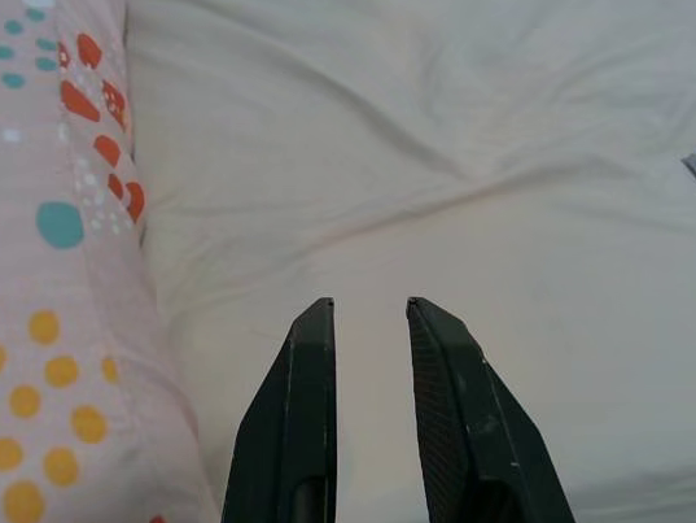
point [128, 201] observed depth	24 cm
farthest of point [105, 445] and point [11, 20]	point [11, 20]
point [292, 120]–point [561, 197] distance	16 cm
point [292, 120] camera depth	31 cm
